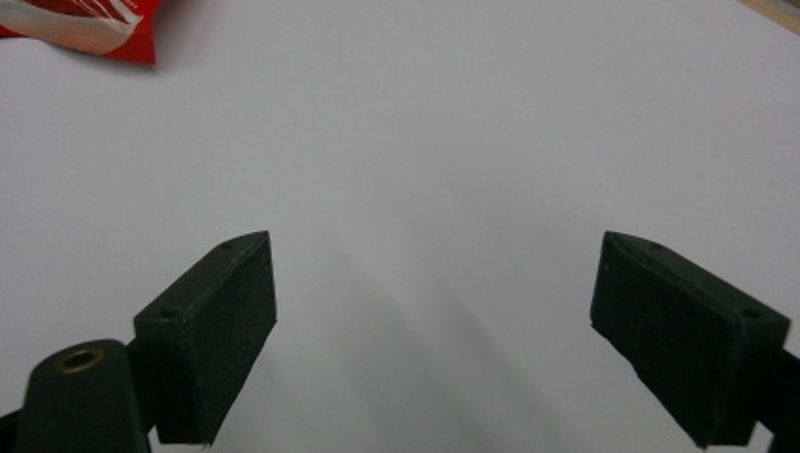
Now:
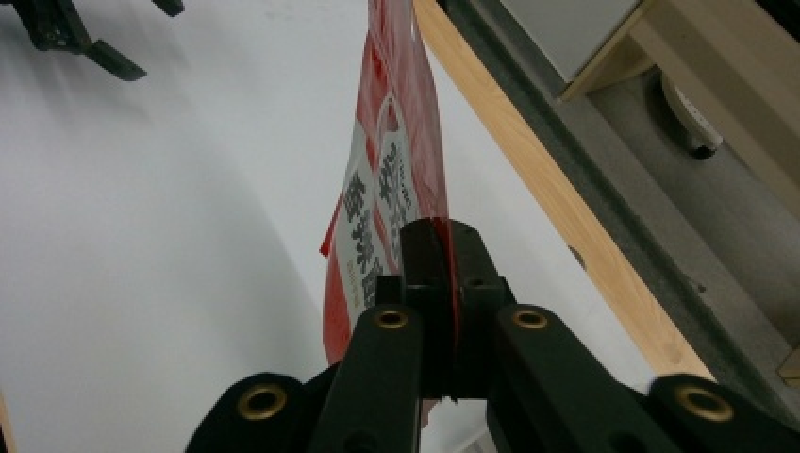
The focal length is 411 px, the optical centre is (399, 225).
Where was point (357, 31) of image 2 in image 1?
out of view
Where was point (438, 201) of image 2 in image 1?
moved
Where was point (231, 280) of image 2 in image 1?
[410, 257]
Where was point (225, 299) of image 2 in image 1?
[412, 300]
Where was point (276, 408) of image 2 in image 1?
on the gripper
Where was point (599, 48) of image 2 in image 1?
out of view
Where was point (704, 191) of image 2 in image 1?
out of view
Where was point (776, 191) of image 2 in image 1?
out of view
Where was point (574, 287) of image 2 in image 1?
out of view
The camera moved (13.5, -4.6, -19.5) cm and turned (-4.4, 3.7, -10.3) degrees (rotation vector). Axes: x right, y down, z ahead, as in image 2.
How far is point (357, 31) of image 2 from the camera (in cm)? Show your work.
Same point in image 1: out of view, so can't triangulate
Depth ≈ 51.9 cm
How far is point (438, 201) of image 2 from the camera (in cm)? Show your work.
Same point in image 1: it moved, so can't triangulate
Depth ≈ 10.0 cm
